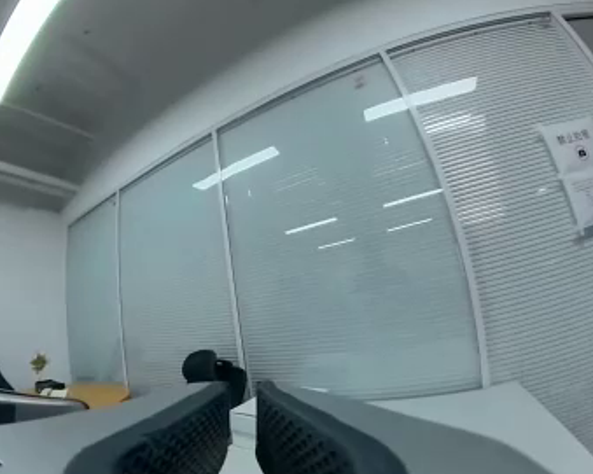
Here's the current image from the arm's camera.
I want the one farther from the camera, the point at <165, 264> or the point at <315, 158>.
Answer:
the point at <165, 264>
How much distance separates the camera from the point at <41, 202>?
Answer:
2.17 m
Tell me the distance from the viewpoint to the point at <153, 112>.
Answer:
1.99 m
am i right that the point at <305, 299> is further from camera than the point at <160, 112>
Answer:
no
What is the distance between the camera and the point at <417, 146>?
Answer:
1.22 m
